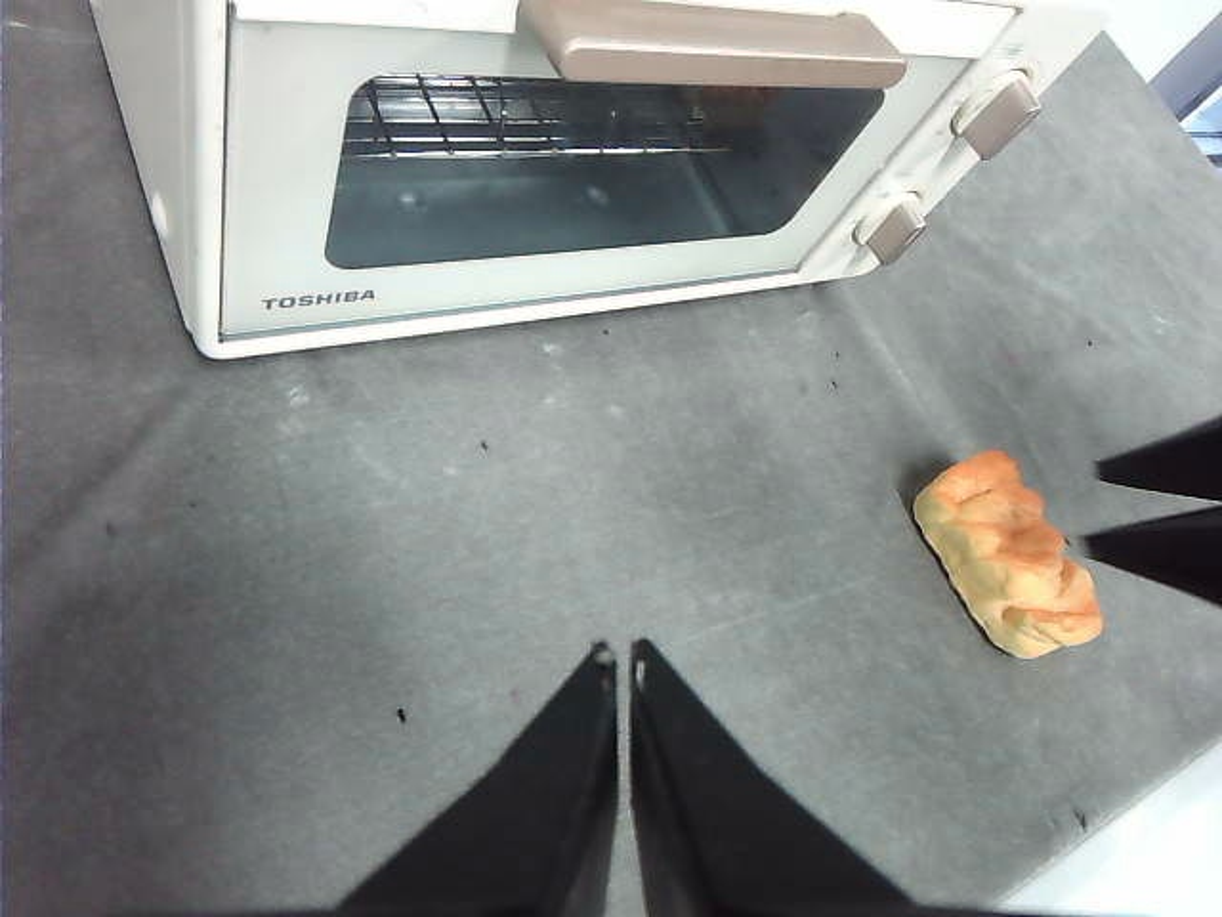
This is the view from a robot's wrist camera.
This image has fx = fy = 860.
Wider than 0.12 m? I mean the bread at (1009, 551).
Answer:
No.
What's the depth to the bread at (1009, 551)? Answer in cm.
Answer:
43.3 cm.
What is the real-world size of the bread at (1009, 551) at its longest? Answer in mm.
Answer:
102 mm.
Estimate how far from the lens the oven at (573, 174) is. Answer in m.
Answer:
0.459 m.
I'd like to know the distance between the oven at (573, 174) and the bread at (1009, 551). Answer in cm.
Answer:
29.4 cm.
